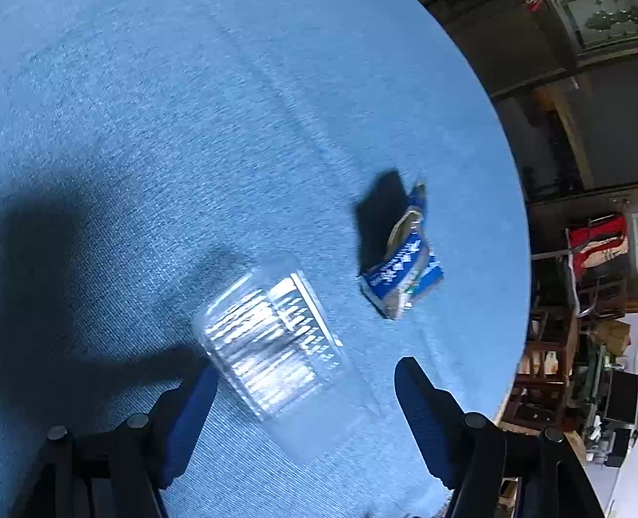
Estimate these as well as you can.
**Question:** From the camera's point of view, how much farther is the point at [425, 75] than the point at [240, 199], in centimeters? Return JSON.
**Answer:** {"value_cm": 12.6}

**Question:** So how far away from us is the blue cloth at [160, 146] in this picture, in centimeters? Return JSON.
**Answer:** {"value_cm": 11.7}

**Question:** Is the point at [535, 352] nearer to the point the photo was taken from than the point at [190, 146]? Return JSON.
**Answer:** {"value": false}

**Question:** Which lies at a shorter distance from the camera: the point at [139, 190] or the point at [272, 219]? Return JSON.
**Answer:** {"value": "point at [139, 190]"}

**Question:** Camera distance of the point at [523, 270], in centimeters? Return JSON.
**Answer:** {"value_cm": 34.6}

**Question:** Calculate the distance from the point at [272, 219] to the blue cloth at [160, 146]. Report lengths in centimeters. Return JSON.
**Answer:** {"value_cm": 6.7}

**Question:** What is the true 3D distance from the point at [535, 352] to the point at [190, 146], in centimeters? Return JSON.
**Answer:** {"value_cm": 229.6}

